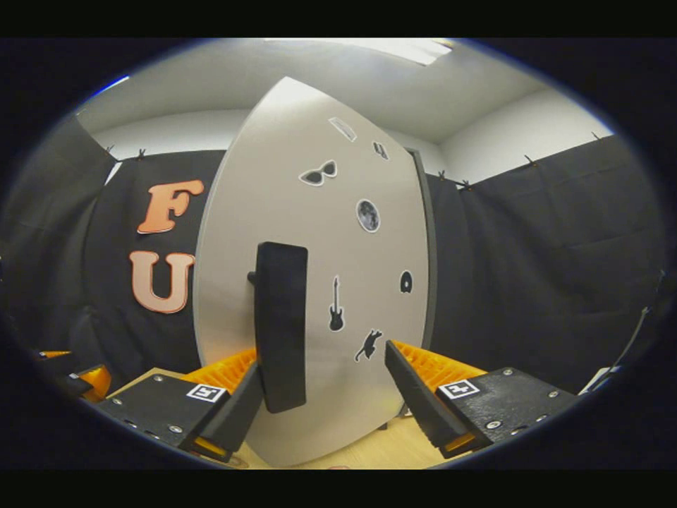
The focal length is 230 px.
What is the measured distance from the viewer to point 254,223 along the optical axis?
0.14 metres

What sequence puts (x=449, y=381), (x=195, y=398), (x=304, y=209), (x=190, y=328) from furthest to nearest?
(x=190, y=328)
(x=304, y=209)
(x=449, y=381)
(x=195, y=398)

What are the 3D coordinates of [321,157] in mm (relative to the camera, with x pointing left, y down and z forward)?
(15, -104, 196)

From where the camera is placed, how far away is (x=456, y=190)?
1.19m

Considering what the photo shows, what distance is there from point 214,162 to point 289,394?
1.16 m

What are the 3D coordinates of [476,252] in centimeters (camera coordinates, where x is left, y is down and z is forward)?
(-75.3, -1.6, 106.3)

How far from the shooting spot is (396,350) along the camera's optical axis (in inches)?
5.14

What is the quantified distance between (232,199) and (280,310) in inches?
3.31

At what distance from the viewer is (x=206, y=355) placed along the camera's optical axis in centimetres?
10.3

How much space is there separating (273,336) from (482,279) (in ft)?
3.92

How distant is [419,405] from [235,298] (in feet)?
0.40

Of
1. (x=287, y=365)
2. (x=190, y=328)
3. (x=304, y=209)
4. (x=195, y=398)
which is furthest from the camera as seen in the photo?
(x=190, y=328)

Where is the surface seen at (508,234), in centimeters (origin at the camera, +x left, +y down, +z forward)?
(-86.4, -11.8, 90.2)

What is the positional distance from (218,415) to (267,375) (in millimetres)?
51

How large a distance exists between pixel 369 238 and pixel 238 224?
0.14 meters

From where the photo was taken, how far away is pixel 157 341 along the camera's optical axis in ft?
2.21

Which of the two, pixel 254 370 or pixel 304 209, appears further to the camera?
pixel 304 209

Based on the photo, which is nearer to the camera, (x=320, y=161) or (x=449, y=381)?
(x=449, y=381)

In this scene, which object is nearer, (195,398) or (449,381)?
(195,398)

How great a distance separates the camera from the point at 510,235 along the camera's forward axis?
888 millimetres

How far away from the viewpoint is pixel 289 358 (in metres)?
0.12

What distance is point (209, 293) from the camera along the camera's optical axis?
112 mm

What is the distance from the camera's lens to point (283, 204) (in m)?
0.16
